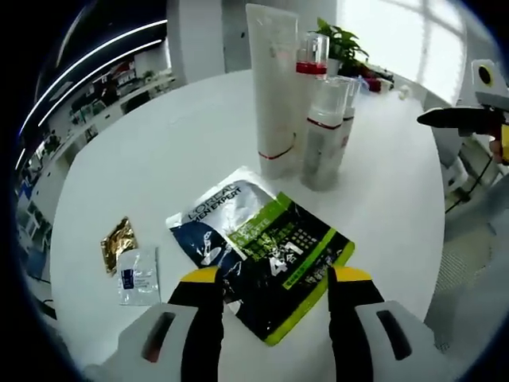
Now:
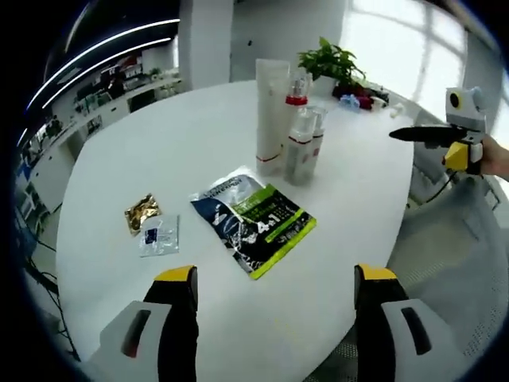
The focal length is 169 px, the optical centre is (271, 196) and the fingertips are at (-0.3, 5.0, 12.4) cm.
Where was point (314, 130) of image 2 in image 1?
[345, 110]
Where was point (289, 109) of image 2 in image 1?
[303, 79]
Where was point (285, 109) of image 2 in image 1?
[297, 79]
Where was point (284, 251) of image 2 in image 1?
[312, 301]
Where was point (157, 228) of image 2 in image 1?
[133, 269]
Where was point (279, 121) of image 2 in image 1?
[289, 97]
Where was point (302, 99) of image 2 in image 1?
[319, 67]
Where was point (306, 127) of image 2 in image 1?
[334, 104]
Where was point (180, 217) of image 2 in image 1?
[160, 251]
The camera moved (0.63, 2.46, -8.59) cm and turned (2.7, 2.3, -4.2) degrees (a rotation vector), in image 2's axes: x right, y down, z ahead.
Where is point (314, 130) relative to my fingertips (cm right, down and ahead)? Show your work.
Same point in image 1: (345, 110)
Lens distortion: too large to triangulate
Depth ≈ 22.7 cm
Right of the camera ≈ 6.3 cm
Down from the camera ≈ -9.5 cm
From the fingertips = (right, down, depth) - fingertips = (6.3, -9.5, 22.7) - (-0.3, 5.0, 12.4) = (6.6, -14.5, 10.3) cm
Would the fingertips close on that exact spot? no
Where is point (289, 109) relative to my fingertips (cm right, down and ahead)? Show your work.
Same point in image 1: (303, 79)
Lens distortion: too large to triangulate
Depth ≈ 23.1 cm
Right of the camera ≈ 2.8 cm
Down from the camera ≈ -13.1 cm
From the fingertips = (right, down, depth) - fingertips = (2.8, -13.1, 23.1) - (-0.3, 5.0, 12.4) = (3.1, -18.1, 10.7) cm
Would the fingertips close on that exact spot? no
